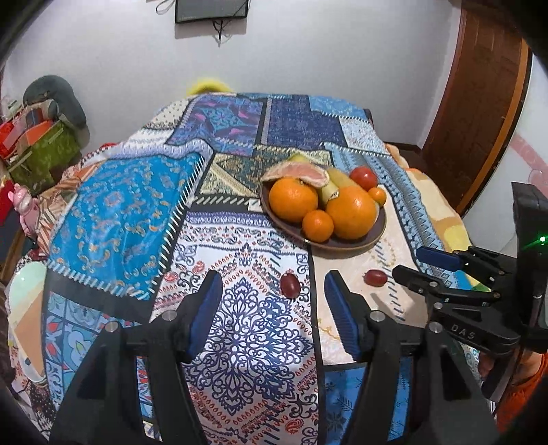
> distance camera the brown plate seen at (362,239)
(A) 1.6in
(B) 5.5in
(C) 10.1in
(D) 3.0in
C
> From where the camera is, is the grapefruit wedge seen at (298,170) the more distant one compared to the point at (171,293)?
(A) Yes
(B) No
A
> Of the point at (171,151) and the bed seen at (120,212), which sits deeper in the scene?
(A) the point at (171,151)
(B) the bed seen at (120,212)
A
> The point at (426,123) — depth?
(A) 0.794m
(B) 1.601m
B
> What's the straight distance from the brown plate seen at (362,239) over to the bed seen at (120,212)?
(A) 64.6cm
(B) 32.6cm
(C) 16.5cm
B
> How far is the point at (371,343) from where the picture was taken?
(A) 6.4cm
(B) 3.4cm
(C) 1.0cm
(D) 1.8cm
A
